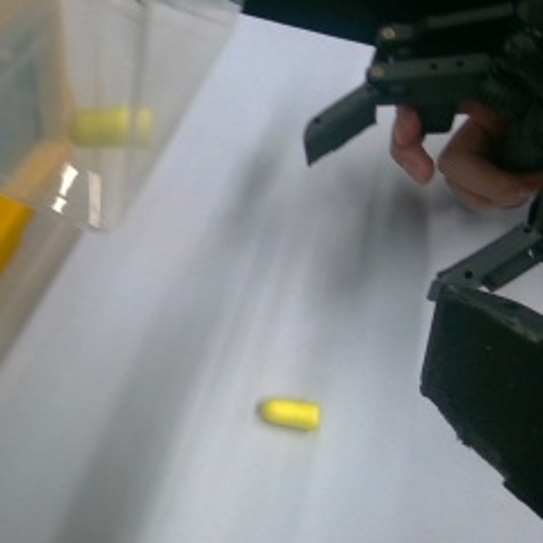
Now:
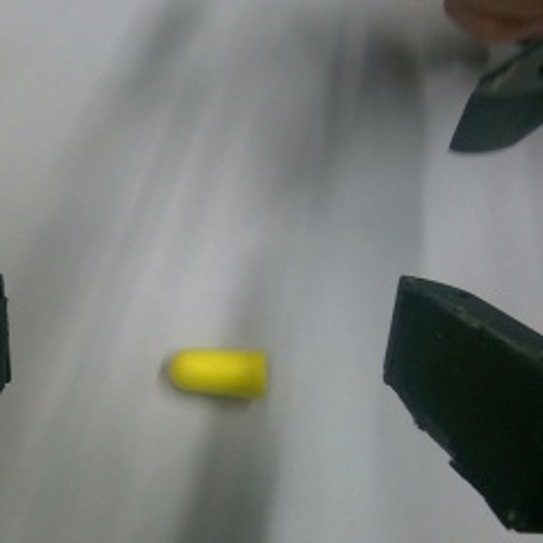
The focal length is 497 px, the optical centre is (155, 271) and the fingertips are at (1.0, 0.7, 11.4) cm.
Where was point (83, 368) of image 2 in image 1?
[209, 405]
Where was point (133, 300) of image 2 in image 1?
[238, 365]
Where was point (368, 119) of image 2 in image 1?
[391, 250]
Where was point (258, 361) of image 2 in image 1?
[315, 407]
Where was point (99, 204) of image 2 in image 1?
[215, 302]
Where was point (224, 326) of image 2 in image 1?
[293, 384]
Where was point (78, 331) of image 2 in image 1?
[206, 383]
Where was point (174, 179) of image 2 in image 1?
[261, 287]
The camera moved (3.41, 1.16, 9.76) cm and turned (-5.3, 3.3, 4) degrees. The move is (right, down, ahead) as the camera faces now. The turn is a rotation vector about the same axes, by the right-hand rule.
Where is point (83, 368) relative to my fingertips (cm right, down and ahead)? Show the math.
In image 1: (209, 405)
Lens distortion: small
Without the rotation = (209, 405) rotated by (5.3, -3.3, -4) degrees = (187, 353)
Shift in x = 187 - 83 = 104 px
Pixels from centre = 187 - 155 = 32 px
Depth = (focal length · move right - pixels from centre · move ahead) / shift = (497 · 3.41 - 32 · 9.76) / 104 = (1694.77 - 312.32) / 104 = 1382.45 / 104 = 13.3 cm
Right of the camera = (x - centre x) · depth / focal length = (83 - 155) · 13.3 / 497 = -1.9 cm
Down from the camera = (y - centre y) · depth / focal length = (368 - 271) · 13.3 / 497 = 2.6 cm
From the fingertips = (right, down, depth) - fingertips = (-1.9, 2.6, 13.3) - (1.0, 0.7, 11.4) = (-2.9, 1.9, 1.9) cm
Between the fingers? no
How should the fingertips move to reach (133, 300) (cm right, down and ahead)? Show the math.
In image 1: (238, 365)
Lens distortion: small
Without the rotation = (238, 365) rotated by (5.3, -3.3, -4) degrees = (213, 313)
Shift in x = 213 - 133 = 80 px
Pixels from centre = 213 - 155 = 58 px
Depth = (focal length · move right - pixels from centre · move ahead) / shift = (497 · 3.41 - 58 · 9.76) / 80 = (1694.77 - 566.08) / 80 = 1128.69 / 80 = 14.1 cm
Right of the camera = (x - centre x) · depth / focal length = (133 - 155) · 14.1 / 497 = -0.6 cm
Down from the camera = (y - centre y) · depth / focal length = (300 - 271) · 14.1 / 497 = 0.8 cm
From the fingertips = (right, down, depth) - fingertips = (-0.6, 0.8, 14.1) - (1.0, 0.7, 11.4) = (-1.6, 0.1, 2.7) cm
Between the fingers? no
